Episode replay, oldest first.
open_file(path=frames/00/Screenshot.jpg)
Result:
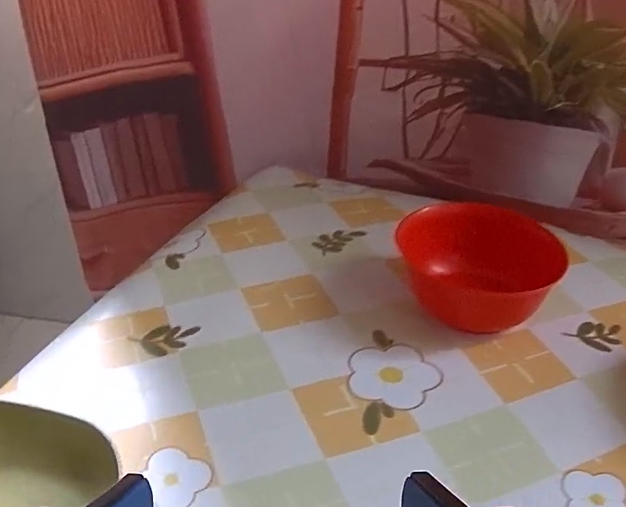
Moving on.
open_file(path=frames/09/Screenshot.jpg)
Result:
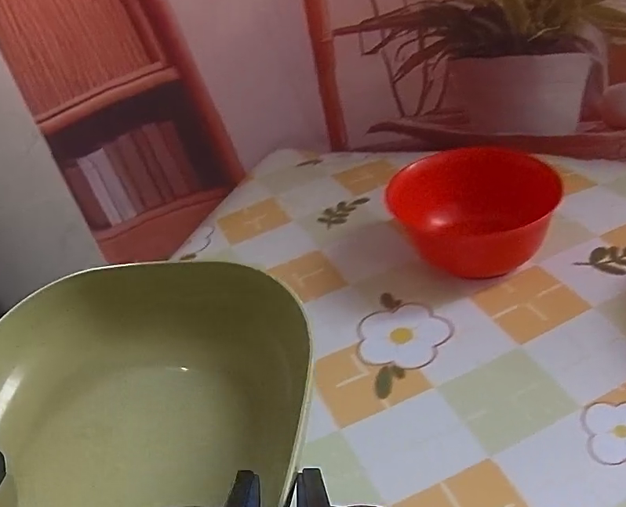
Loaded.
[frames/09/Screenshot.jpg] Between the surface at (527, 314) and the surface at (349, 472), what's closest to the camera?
surface at (349, 472)

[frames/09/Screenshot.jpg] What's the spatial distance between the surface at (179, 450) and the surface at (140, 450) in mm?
14

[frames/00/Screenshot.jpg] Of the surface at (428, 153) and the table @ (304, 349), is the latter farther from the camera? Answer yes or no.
No.

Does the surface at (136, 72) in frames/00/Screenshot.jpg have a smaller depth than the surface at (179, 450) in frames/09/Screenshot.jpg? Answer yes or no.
No.

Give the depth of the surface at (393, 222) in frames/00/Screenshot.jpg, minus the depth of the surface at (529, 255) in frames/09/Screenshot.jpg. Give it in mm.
156

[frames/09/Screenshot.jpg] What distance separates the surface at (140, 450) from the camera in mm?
177

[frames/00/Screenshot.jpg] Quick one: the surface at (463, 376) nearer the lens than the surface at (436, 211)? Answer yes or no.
Yes.

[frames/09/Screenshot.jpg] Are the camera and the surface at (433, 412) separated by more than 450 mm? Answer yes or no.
No.

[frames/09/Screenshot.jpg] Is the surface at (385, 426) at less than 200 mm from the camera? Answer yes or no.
No.

